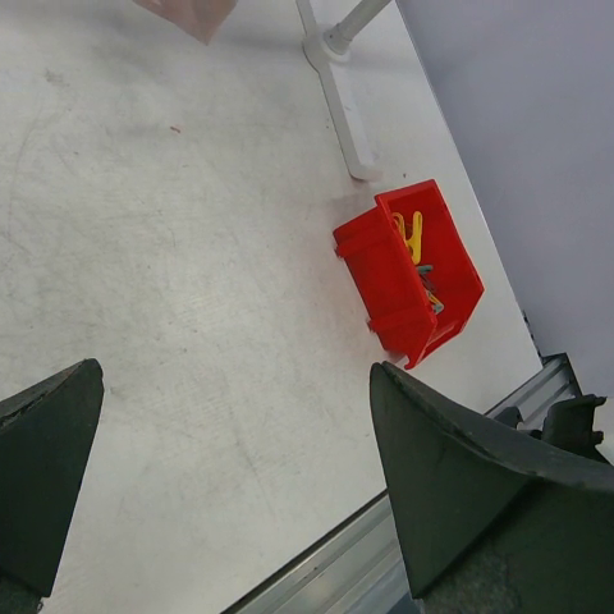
How far do I need to slide sideways to line up with the red box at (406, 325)? Use a full sentence.
=> Compared with the fingertips, the red box sits off to the side by 15.8cm to the right.
Question for the scene: gripper goes 10cm ahead in its facing direction — is the red box still beyond it? (yes/no)
=> yes
